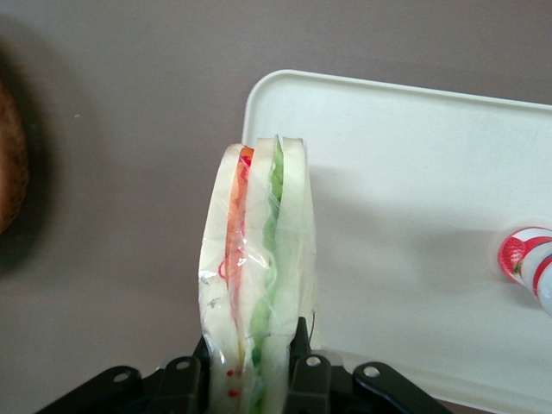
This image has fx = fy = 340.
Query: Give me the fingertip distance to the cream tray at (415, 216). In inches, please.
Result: 7.2 inches.
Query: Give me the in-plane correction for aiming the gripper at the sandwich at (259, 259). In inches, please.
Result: Right by 0.2 inches, up by 1.5 inches.
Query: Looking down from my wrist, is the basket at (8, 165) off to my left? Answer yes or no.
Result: Yes.
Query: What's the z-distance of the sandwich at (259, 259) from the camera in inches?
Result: 5.3 inches.
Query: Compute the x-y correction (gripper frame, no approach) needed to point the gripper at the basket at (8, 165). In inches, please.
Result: Left by 8.7 inches, up by 2.8 inches.
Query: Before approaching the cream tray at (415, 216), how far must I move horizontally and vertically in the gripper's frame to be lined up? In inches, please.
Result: Right by 5.1 inches, up by 1.1 inches.
